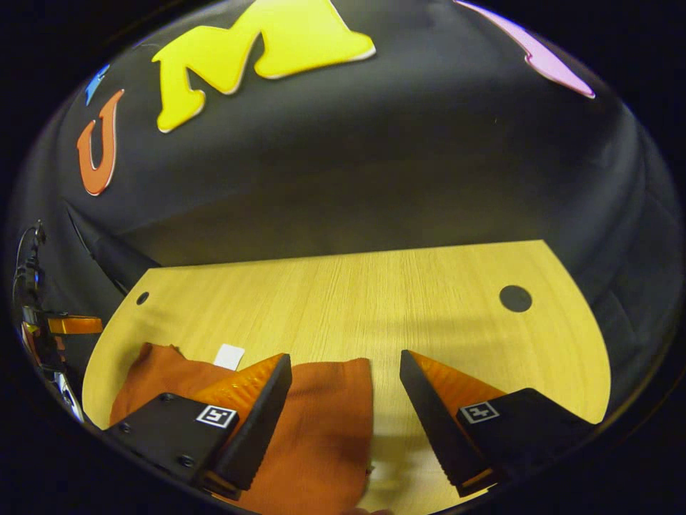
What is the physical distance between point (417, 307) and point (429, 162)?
0.803 ft

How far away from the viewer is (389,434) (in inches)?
7.09

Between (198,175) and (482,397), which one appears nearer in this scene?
(482,397)

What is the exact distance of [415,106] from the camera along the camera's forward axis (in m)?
0.226

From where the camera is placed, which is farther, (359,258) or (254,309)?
(359,258)

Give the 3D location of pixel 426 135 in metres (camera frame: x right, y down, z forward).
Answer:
(0.114, -0.190, 0.257)

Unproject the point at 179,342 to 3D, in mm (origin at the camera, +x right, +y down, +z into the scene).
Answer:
(-314, 183, 327)

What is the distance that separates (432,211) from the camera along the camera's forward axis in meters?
0.358

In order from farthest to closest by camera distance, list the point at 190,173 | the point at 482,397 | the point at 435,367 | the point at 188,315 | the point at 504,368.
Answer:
1. the point at 188,315
2. the point at 190,173
3. the point at 504,368
4. the point at 435,367
5. the point at 482,397

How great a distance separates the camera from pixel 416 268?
393 mm

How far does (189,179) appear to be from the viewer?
1.018 feet

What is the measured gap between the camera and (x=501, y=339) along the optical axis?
0.244 metres

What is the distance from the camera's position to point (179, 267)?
539 mm

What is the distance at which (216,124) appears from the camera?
0.240 meters

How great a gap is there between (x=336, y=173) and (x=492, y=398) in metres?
0.330

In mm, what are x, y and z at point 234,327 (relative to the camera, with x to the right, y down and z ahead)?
(-189, 136, 350)

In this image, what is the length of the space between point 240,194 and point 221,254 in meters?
0.204

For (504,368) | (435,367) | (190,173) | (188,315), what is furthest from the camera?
(188,315)

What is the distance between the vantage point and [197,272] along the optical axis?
1.639 ft

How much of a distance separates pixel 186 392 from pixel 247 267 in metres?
0.329

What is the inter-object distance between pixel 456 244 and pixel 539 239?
0.231 m

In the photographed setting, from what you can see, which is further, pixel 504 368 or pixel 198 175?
pixel 198 175

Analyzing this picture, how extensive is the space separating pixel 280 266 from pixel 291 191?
194 mm
